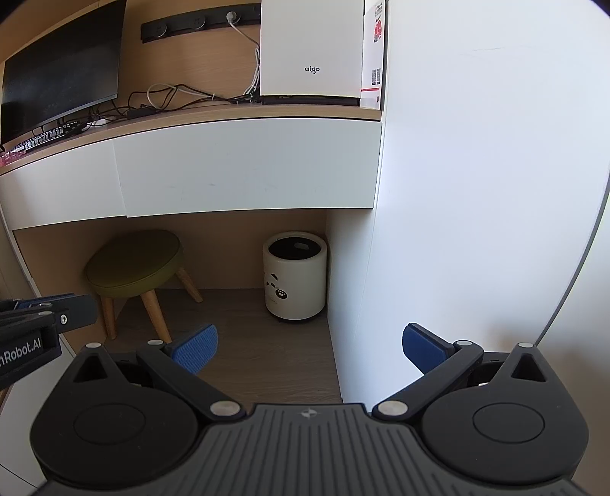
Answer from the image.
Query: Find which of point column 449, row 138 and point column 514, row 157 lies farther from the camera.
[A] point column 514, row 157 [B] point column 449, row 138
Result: B
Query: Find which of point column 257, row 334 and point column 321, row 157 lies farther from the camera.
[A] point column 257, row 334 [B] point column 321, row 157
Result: A
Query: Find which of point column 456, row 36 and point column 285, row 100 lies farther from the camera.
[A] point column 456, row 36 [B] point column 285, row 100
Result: B
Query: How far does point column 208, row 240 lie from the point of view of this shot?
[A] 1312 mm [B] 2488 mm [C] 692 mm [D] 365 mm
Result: A
